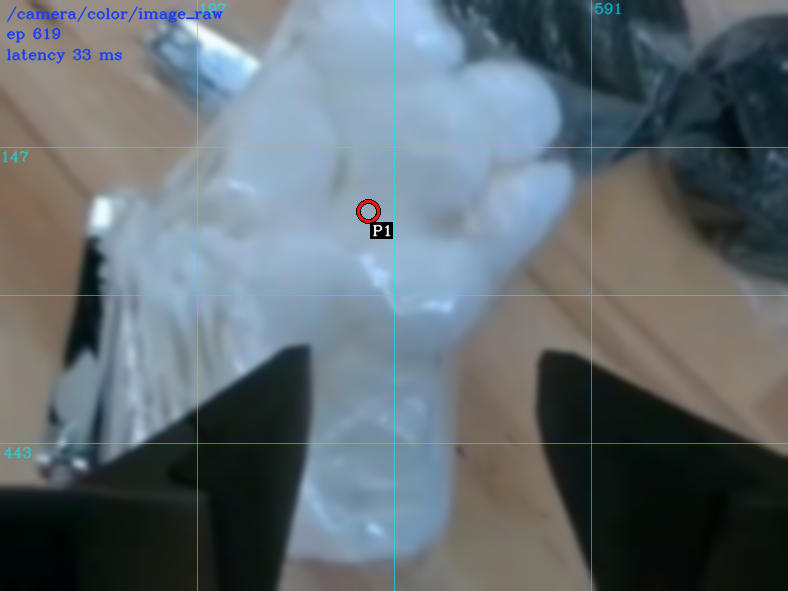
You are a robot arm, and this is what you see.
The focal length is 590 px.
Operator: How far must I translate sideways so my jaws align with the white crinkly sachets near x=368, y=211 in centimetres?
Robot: left by 1.1
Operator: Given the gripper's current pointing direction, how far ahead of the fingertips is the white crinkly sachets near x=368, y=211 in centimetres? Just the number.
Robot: 3.2
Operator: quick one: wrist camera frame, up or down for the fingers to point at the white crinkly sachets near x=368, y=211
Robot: up
